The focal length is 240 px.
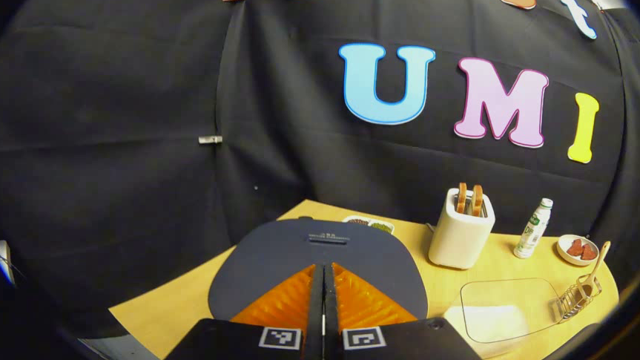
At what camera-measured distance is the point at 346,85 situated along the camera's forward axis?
2.420 feet

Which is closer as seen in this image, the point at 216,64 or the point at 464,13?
the point at 464,13

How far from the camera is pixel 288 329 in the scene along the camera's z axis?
3.01 inches

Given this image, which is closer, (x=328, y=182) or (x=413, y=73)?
(x=413, y=73)

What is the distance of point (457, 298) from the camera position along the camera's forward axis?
38.4 centimetres

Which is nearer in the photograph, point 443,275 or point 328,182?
point 443,275

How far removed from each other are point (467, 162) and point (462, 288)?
1.535 feet

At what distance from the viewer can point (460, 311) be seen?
343 mm

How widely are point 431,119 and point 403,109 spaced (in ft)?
0.323

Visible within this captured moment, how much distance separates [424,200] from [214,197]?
0.856 metres

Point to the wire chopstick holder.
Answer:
(577, 299)

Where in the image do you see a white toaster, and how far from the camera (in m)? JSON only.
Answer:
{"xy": [460, 234], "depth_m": 0.449}

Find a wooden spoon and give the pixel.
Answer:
(596, 263)

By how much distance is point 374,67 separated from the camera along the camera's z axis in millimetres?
691

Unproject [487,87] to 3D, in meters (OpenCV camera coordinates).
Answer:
(0.559, -0.326, 0.583)

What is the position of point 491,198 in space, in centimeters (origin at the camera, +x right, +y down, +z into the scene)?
(59.8, 9.4, 67.5)

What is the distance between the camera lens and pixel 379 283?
0.206 metres

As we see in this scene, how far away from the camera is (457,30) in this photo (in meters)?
0.555

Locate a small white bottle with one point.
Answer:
(532, 228)

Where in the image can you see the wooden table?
(175,315)

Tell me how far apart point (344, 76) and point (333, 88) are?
6.2cm

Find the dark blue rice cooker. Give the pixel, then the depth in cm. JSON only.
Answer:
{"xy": [316, 252], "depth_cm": 25.1}

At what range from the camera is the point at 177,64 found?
0.639m
